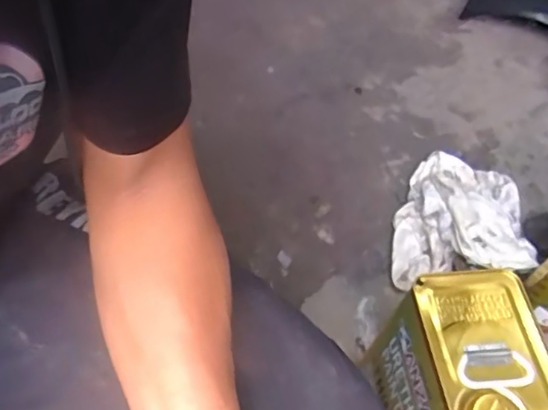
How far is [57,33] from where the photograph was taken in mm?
265

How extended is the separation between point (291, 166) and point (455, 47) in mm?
465

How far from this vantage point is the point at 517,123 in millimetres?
1002

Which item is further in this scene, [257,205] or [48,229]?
[257,205]

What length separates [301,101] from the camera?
101.9cm

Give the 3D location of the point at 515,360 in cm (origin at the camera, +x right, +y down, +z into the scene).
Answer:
(20.2, 13.0, 46.8)

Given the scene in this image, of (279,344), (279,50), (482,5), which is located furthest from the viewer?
(482,5)

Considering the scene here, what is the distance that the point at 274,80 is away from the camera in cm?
103.8

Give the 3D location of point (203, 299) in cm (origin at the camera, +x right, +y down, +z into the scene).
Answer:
(-4.5, 6.1, 35.8)

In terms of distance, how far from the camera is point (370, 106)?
0.997 m

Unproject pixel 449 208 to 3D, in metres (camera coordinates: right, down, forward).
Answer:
(0.247, 0.006, 0.791)

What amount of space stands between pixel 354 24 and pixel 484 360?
0.849 m

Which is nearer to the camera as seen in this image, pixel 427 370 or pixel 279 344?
pixel 279 344

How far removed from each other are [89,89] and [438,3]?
1110 mm

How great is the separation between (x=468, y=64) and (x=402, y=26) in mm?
159

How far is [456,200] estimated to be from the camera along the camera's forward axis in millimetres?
794

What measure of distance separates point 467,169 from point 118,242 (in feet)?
2.167

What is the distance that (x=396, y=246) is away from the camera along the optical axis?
0.798 metres

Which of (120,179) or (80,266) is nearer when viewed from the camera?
(120,179)

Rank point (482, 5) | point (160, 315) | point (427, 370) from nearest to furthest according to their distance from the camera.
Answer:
1. point (160, 315)
2. point (427, 370)
3. point (482, 5)

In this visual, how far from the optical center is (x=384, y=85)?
1026 millimetres

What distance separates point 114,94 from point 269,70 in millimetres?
765

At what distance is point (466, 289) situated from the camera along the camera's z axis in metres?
0.506
